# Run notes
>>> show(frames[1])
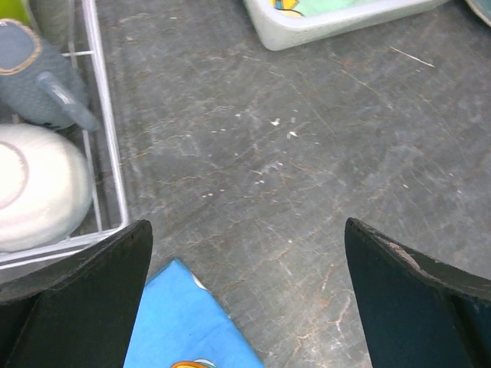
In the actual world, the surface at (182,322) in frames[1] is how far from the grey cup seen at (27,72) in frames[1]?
About 25 centimeters.
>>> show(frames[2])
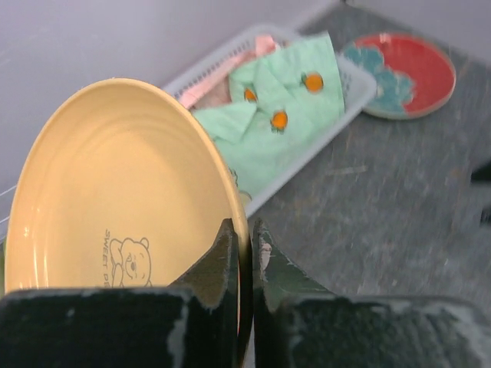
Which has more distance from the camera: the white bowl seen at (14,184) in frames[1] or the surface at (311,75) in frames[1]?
The surface at (311,75) in frames[1].
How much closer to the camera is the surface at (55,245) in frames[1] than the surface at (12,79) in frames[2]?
16 centimeters.
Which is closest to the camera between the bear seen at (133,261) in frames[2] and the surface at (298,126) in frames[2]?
The bear seen at (133,261) in frames[2].
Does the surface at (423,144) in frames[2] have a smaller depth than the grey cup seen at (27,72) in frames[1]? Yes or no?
No.
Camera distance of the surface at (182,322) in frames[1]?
About 33 centimeters.
